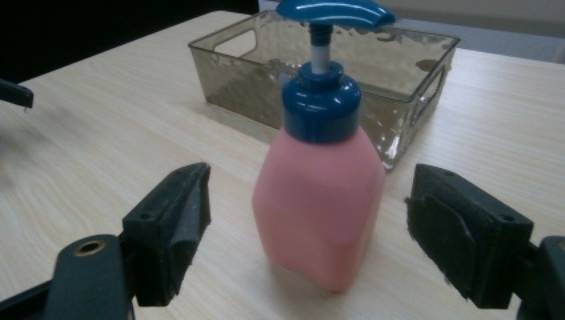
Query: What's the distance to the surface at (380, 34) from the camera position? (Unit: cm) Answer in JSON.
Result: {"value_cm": 34.4}
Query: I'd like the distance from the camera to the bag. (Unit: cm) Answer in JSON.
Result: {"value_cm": null}
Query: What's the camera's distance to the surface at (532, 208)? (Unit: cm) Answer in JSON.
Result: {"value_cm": 22.7}
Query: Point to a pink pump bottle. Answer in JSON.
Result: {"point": [319, 200]}
